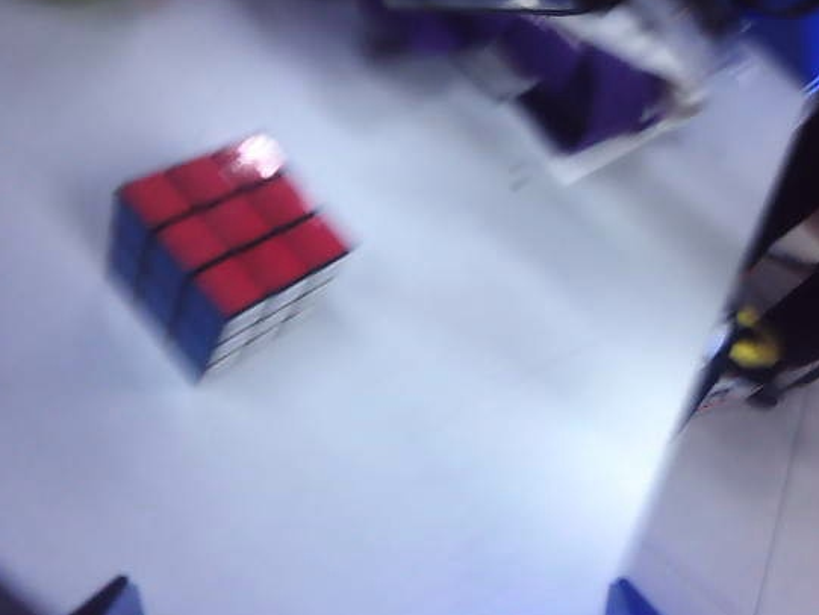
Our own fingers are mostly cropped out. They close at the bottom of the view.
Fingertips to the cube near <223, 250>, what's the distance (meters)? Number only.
0.16
